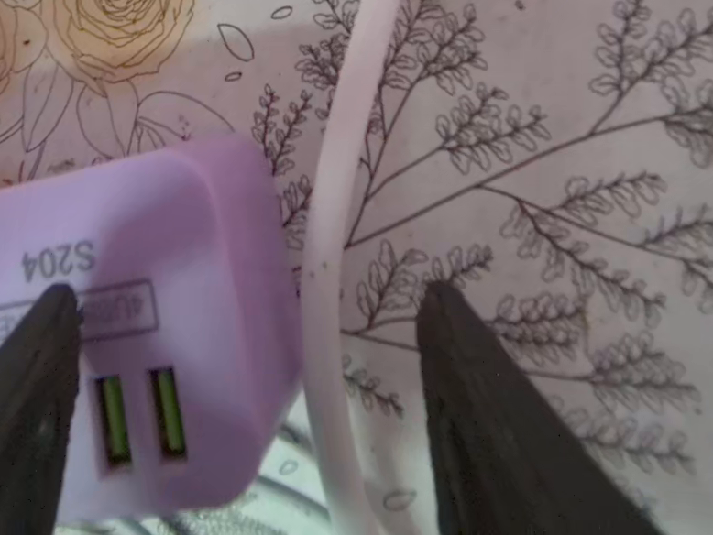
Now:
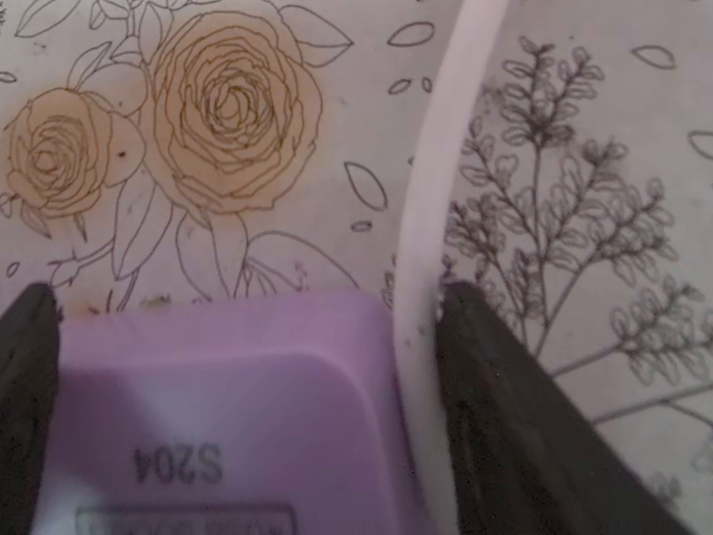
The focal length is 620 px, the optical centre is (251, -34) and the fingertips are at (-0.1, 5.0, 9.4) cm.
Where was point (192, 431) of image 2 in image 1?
[73, 235]
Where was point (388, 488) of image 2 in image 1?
[227, 261]
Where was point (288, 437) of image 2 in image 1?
[142, 222]
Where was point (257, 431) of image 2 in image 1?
[126, 224]
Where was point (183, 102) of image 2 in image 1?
out of view
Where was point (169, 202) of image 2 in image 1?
[69, 79]
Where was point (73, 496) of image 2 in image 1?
out of view
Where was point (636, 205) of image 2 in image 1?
[455, 28]
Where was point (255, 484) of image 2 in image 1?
[121, 267]
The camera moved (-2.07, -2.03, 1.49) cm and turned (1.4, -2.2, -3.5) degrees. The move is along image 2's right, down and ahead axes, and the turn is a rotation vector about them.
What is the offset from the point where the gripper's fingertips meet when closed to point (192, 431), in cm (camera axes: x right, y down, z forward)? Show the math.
In image 1: (73, 235)
Lens distortion: small
With the camera's turn undone = (73, 235) rotated by (-1.4, 2.2, 3.5) degrees = (80, 239)
Disparity in y = 239 - 431 = -192 px
Pixels from centre = 239 - (-34) = 273 px
Depth = (focal length * move down - pixels from centre * move ahead) / disparity = (620 * (-2.03) - 273 * 1.49) / (-192) = (-1258.6 - 406.77) / (-192) = -1665.37 / (-192) = 8.7 cm
Right of the camera ~ -0.8 cm
Down from the camera ~ 6.1 cm
From the fingertips = (right, down, depth) - fingertips = (-0.8, 6.1, 8.7) - (-0.1, 5.0, 9.4) = (-0.7, 1.1, -0.7) cm
Between the fingers? yes
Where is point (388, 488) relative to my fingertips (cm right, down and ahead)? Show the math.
In image 1: (227, 261)
Lens distortion: small
With the camera's turn undone = (227, 261) rotated by (-1.4, 2.2, 3.5) degrees = (232, 278)
Disparity in y = 278 - 488 = -210 px
Pixels from centre = 278 - (-34) = 312 px
Depth = (focal length * move down - pixels from centre * move ahead) / disparity = (620 * (-2.03) - 312 * 1.49) / (-210) = (-1258.6 - 464.88) / (-210) = -1723.48 / (-210) = 8.2 cm
Right of the camera ~ 1.8 cm
Down from the camera ~ 6.5 cm
From the fingertips = (right, down, depth) - fingertips = (1.8, 6.5, 8.2) - (-0.1, 5.0, 9.4) = (1.9, 1.5, -1.2) cm
Between the fingers? yes
